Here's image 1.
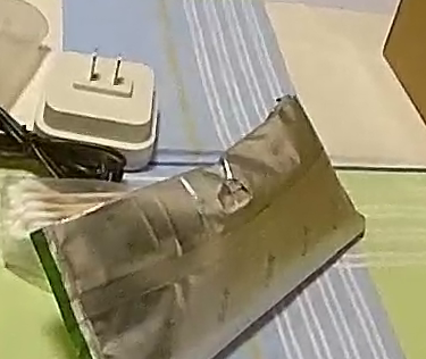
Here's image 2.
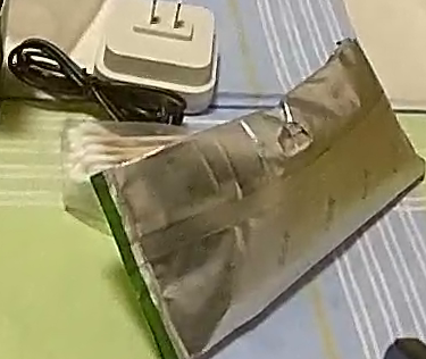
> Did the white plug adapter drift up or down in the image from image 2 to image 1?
Down.
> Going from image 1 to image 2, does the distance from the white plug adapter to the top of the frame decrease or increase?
Decrease.
